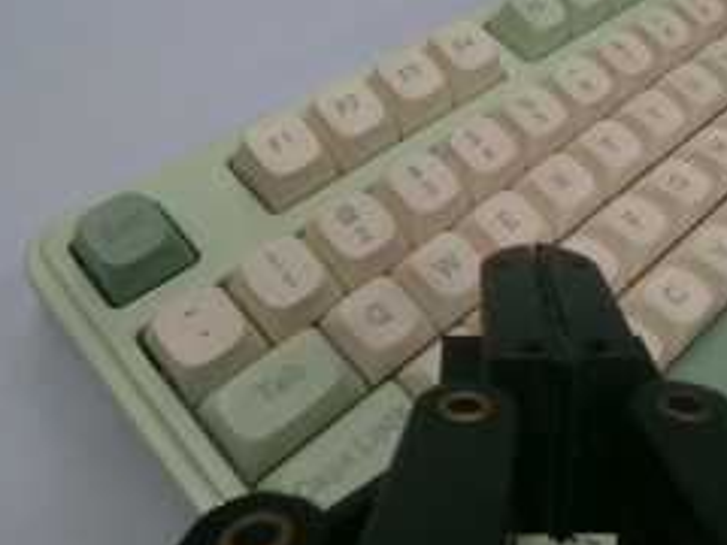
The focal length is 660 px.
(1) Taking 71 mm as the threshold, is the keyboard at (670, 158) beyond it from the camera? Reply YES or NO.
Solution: YES
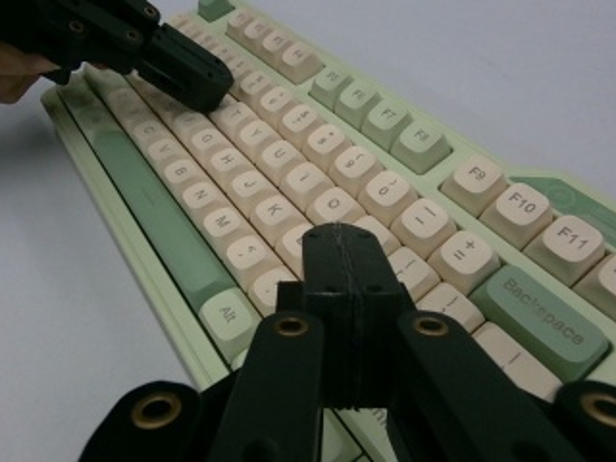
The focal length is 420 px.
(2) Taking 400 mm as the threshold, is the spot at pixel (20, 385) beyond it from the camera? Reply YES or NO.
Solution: NO
